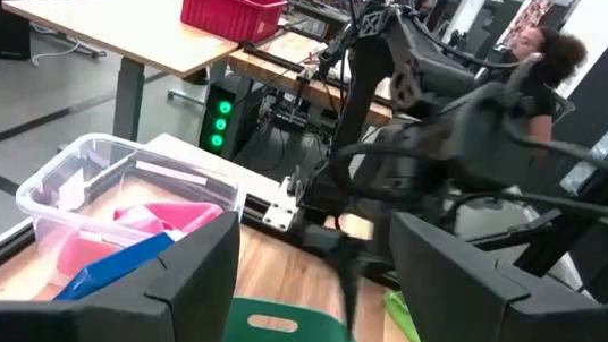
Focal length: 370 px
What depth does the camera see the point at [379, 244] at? Approx. 13.4 inches.
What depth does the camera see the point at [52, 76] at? Approx. 107.8 inches.
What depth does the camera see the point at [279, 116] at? Approx. 107.4 inches.
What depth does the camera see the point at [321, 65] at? Approx. 66.9 inches.
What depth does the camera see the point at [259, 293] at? Approx. 23.0 inches.
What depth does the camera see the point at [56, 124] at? Approx. 88.6 inches.
